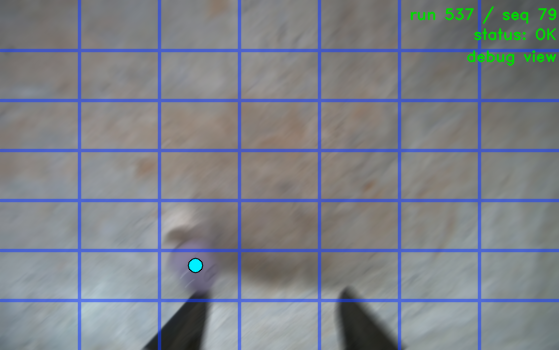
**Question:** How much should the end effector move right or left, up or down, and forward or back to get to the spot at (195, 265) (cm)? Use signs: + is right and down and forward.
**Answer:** (-3.2, -2.0, 0.2)

